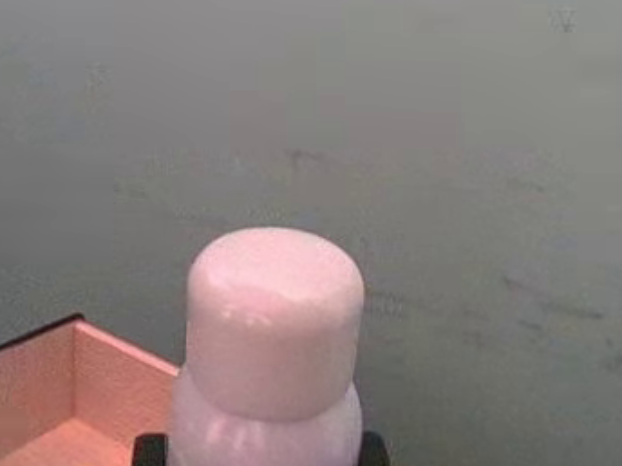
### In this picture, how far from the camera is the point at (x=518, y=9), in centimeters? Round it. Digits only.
28

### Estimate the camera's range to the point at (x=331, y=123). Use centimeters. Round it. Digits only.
33

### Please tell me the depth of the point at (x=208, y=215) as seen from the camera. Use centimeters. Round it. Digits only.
38

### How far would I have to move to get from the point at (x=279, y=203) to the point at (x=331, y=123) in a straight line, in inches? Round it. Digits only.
2

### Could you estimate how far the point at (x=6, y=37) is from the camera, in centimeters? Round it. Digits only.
41

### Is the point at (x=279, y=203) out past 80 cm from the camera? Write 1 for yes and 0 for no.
0

